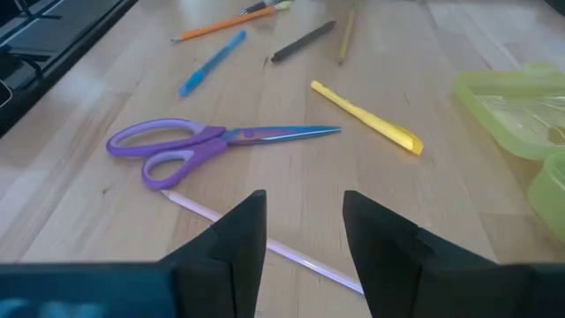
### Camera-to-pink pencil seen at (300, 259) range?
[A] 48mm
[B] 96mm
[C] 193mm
[C] 193mm

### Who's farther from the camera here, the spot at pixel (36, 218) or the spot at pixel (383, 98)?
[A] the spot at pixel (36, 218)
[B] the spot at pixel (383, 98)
[B] the spot at pixel (383, 98)

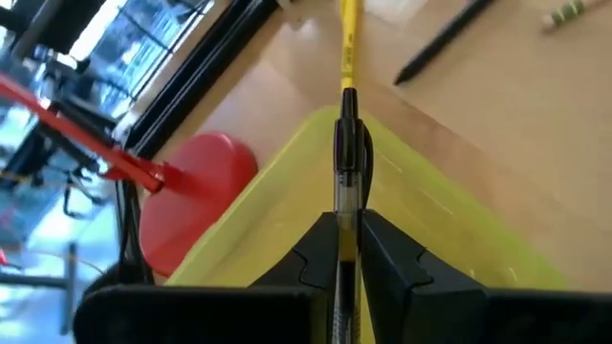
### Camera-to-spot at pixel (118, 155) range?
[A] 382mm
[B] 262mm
[B] 262mm

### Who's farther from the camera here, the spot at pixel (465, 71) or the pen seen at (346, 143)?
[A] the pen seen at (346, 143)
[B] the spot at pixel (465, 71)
[B] the spot at pixel (465, 71)

